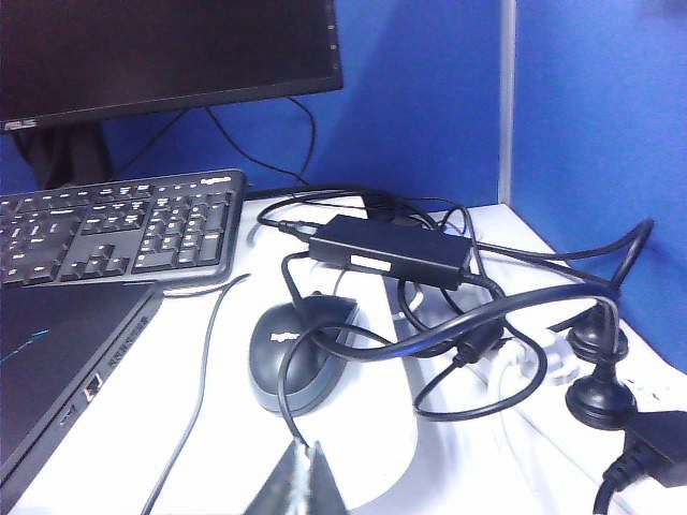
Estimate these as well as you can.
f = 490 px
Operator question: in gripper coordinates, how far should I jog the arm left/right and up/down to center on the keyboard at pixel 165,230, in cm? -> 16.9 centimeters to the left; 13.5 centimeters down
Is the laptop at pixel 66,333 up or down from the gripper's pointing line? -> down
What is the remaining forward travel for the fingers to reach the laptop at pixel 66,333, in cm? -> about 18.1 centimeters
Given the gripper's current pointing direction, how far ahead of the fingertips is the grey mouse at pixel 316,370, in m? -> about 0.130 meters
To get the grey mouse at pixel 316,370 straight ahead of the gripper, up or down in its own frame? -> down
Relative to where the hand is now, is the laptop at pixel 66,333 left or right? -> left
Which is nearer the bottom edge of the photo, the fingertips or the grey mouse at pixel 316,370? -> the fingertips
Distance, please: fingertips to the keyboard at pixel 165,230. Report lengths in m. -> about 0.398 meters
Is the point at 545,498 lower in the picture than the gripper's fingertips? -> yes
